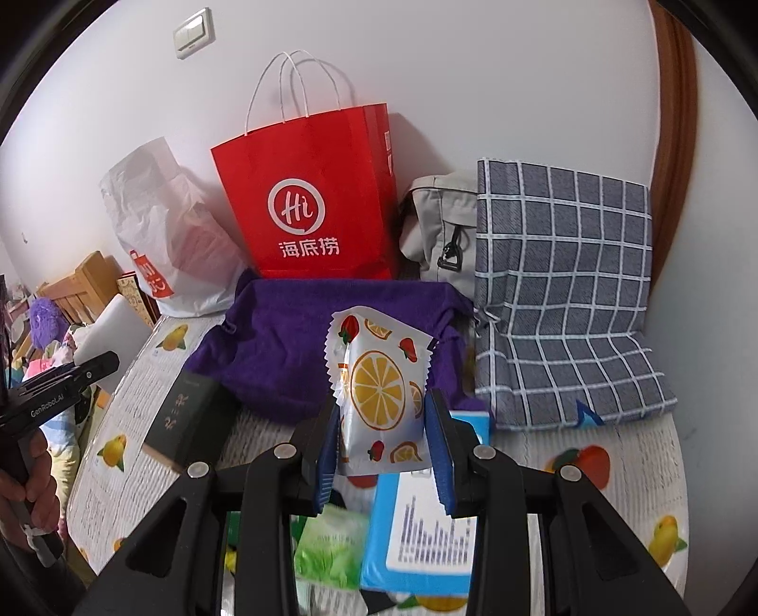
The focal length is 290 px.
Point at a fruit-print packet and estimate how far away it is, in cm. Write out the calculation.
Position in the image: (377, 358)
Edges: (333, 390), (424, 393)
Size in the image = sqrt((424 - 333)^2 + (393 - 390)^2) = 91 px
Real size: about 3.6 cm
Distance from the camera = focal length * real size / size in the image = 290 * 3.6 / 91 = 11.5 cm
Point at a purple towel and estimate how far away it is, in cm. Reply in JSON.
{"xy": [264, 354], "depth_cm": 38.1}
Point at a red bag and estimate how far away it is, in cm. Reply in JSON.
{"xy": [309, 186], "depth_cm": 33.4}
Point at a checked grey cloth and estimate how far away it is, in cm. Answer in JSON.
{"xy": [564, 251], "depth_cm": 28.3}
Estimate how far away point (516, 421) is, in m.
0.25
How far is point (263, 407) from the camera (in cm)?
29.7
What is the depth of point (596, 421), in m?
0.24
